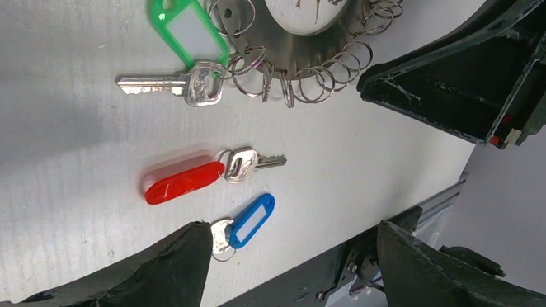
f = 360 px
To come in line with the gripper, should the green tag be moved right or left in this photo?
Answer:
Right.
For reaching the red-tagged key at (190, 180), does the green tag go up or down in the picture?
Answer:
Down.
If the blue-tagged key at (251, 219) were pushed to the green tag, would it move closer to the viewer or farther from the viewer?
Answer:
Closer.
The blue-tagged key at (251, 219) won't move. To reach it, does the green tag go up or down in the image?
Answer:
Down.
Along the gripper's pointing axis, does a displacement of 4 inches leave the fingertips short of the plane level with the red-tagged key at (190, 180)? True or false?
Answer:
False.
Compared with the gripper, is the blue-tagged key at (251, 219) farther left? True or false?
Answer:
True.
Which horizontal side of the robot's hand does the red-tagged key at (190, 180) occupy in the photo?
Answer:
Left.
